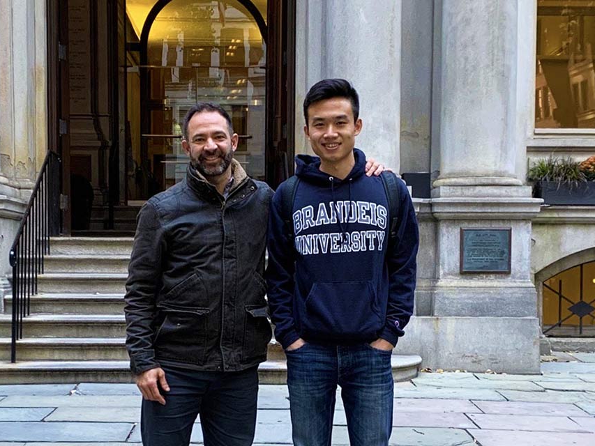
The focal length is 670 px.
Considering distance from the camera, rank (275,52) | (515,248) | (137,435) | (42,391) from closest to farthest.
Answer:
(137,435) → (42,391) → (515,248) → (275,52)

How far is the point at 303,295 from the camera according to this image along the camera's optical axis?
2.94 meters

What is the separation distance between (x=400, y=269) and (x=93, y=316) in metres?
4.99

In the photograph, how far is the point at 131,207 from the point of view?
12416 millimetres

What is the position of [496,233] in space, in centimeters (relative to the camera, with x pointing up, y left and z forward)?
(-11, -218, 738)

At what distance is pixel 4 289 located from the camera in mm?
7180

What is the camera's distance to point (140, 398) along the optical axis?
5921 millimetres

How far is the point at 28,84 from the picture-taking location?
8.06m

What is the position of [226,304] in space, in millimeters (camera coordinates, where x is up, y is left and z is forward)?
(-353, 309, 2910)

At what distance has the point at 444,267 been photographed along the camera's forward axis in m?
7.46

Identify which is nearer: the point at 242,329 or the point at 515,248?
the point at 242,329

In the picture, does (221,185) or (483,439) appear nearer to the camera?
(221,185)

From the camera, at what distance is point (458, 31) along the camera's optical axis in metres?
7.43

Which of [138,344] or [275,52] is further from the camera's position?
[275,52]

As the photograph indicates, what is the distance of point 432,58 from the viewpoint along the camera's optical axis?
787 cm

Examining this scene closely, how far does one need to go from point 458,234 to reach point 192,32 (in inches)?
392

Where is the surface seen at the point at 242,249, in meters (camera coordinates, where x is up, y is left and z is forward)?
(-0.11, 0.24, 2.94)

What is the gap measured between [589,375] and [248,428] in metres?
5.36

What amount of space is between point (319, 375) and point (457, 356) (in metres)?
4.64

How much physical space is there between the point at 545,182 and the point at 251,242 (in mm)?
6058

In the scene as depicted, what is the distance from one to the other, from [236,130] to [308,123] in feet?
39.2

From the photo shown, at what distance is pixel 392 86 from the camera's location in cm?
741

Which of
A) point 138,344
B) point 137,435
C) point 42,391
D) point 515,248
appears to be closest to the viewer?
point 138,344
